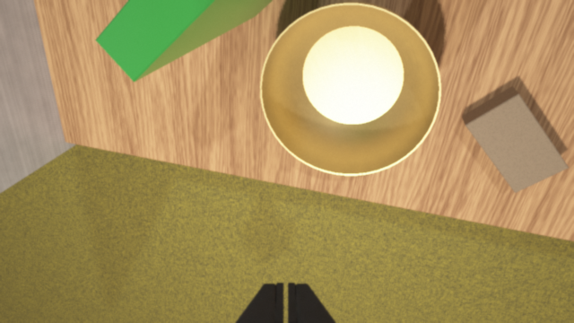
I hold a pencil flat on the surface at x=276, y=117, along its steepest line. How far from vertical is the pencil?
9°.
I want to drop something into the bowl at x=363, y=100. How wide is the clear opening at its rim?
14.0 centimetres.
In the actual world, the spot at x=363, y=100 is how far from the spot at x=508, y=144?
13.2 centimetres.
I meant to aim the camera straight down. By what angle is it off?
31°.
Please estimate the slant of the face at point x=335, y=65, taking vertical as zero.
90°.
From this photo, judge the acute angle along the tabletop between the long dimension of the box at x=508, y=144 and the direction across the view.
48°.
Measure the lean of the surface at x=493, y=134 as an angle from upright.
90°.
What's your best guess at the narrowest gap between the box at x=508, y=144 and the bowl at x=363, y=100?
4.2 centimetres.
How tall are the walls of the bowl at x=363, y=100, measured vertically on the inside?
5.5 centimetres.
